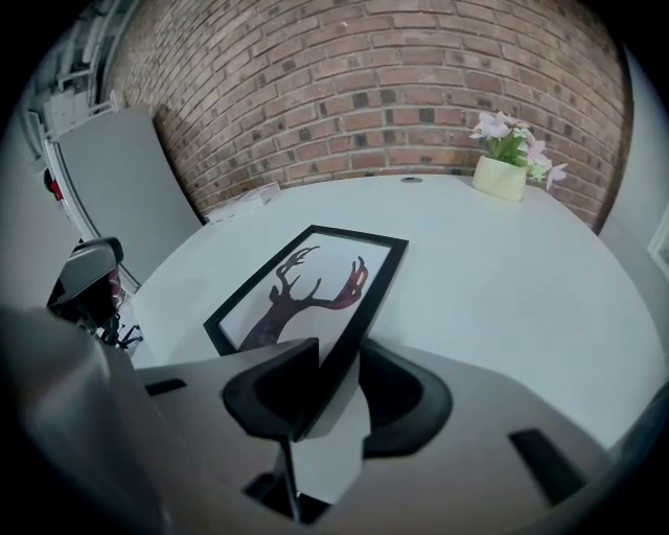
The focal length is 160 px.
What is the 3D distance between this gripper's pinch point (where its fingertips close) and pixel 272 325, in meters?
0.070

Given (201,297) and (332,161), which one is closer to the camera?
(201,297)

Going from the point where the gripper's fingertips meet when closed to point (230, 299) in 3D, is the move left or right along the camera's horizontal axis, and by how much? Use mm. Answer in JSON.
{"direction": "left", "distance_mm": 128}

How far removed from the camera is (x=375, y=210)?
28.0cm

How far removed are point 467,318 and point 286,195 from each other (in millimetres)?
537

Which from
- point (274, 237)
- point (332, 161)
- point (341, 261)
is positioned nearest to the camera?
point (341, 261)

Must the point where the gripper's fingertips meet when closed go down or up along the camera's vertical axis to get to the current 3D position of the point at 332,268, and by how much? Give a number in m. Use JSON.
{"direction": "up", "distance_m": 0.048}

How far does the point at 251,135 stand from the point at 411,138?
1.815 ft

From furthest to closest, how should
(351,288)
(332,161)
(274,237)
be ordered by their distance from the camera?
(332,161) → (274,237) → (351,288)

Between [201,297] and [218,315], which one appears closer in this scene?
[218,315]

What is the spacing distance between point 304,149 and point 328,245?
1.490 feet

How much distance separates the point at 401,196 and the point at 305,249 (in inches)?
9.35

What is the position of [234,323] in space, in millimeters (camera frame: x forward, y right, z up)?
(147, -113, -66)

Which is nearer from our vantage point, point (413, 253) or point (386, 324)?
point (386, 324)

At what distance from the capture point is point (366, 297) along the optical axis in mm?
144

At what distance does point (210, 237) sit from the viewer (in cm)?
37.8

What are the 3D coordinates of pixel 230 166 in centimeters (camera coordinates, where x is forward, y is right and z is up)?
(54.7, -47.8, 42.7)

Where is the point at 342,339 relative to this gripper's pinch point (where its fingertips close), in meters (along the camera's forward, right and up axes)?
(0.019, 0.010, -0.012)

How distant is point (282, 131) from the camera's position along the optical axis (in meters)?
0.422

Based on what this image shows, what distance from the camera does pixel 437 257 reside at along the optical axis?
169 mm

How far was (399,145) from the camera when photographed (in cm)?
38.7

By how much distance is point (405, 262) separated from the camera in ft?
0.558

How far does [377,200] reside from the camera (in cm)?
31.4

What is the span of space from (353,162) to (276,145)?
0.940 ft

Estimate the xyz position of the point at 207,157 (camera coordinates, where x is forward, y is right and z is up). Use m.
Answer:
(0.525, -0.619, 0.500)

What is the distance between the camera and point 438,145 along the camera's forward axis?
351mm

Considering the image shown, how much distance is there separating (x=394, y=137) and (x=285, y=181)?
41.6 cm
